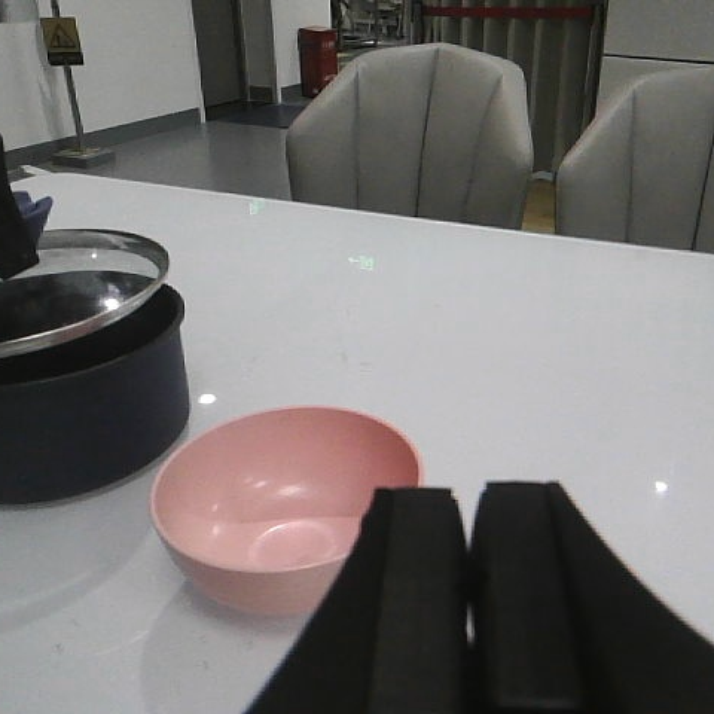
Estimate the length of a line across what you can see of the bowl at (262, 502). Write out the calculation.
True size ≈ 12.8 cm
Edges: (197, 585), (346, 409)
Apparent size = √((346 - 197)² + (585 - 409)²) = 231 px
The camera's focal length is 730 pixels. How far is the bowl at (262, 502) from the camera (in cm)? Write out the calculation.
Depth = focal length × true size / apparent size = 730 × 12.8 / 231 = 40.5 cm
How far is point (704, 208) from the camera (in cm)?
125.0
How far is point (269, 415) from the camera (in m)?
0.423
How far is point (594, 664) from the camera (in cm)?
7.5
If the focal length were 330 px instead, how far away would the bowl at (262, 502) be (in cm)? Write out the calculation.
Depth = focal length × true size / apparent size = 330 × 12.8 / 231 = 18.3 cm
